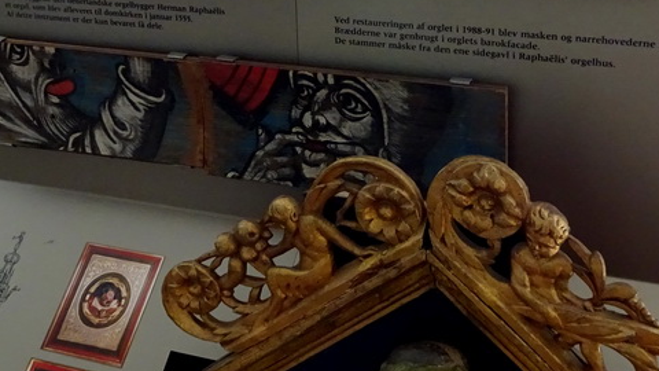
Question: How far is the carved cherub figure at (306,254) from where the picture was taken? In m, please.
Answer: 1.66m.

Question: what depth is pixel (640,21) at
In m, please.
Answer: 1.69m.

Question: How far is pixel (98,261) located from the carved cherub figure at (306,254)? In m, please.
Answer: 0.52m.

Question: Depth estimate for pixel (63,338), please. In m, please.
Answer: 1.97m.

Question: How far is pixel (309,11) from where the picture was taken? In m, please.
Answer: 1.89m.

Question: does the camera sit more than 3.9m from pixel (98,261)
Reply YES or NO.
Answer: NO.

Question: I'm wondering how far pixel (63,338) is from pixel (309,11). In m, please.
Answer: 0.67m.

